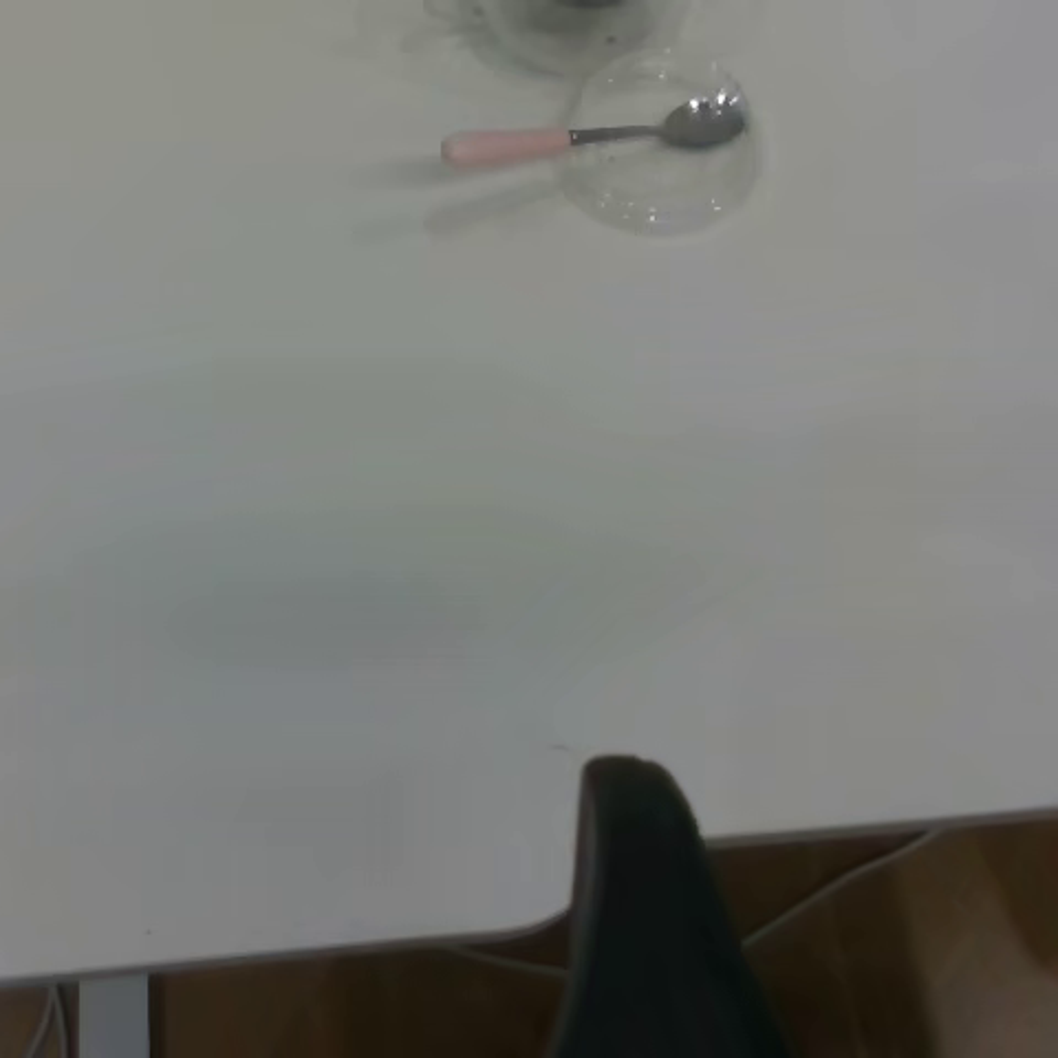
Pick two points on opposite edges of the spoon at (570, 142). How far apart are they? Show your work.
Actual span ≈ 13.0 cm
Opposite edges: (445, 162), (743, 115)
Apparent span = √((743 - 445)² + (162 - 115)²) = 302 px
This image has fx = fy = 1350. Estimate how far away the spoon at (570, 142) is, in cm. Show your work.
Depth = focal length × actual span / apparent span = 1350 × 13.0 / 302 = 58.1 cm
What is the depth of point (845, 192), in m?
0.567
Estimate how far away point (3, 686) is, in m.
0.487
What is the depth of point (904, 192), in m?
0.567
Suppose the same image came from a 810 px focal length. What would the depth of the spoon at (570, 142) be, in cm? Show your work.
Depth = focal length × actual span / apparent span = 810 × 13.0 / 302 = 34.9 cm
